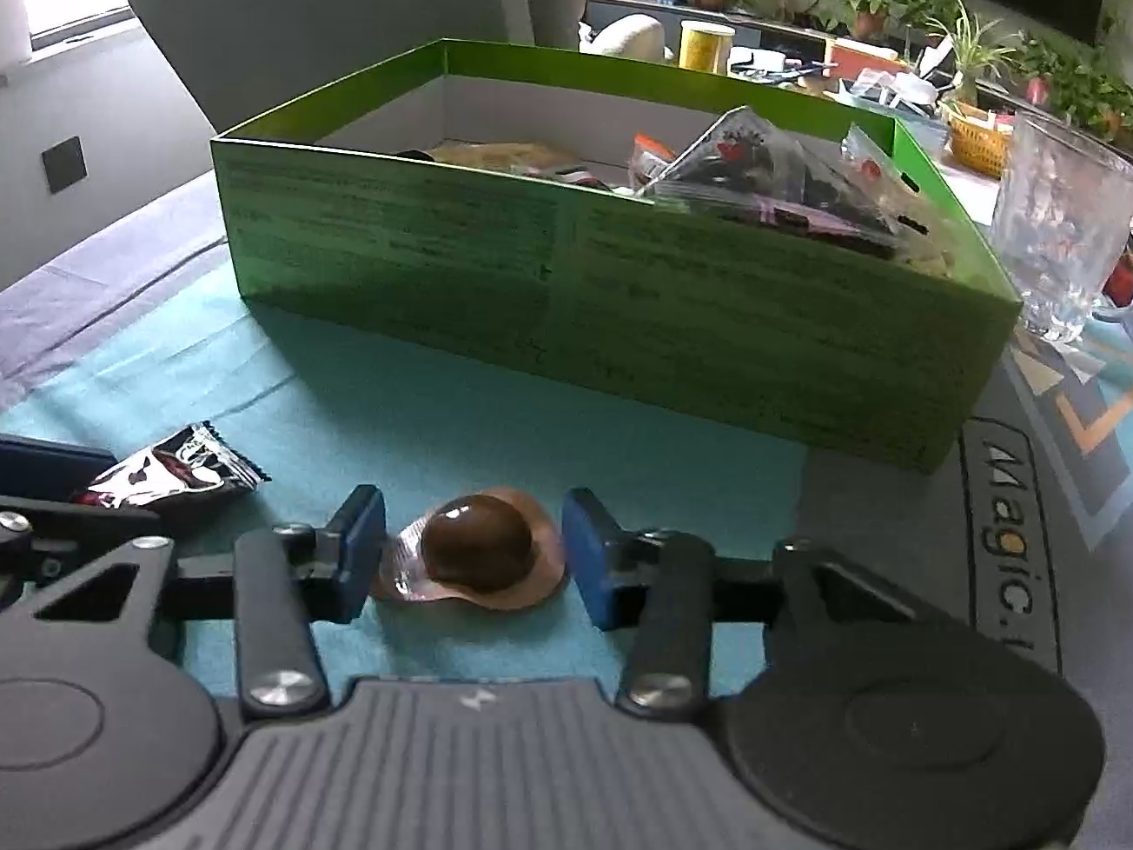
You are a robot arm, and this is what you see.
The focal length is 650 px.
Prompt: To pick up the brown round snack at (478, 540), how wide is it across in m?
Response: 0.027 m

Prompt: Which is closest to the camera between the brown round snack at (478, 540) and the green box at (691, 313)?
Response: The brown round snack

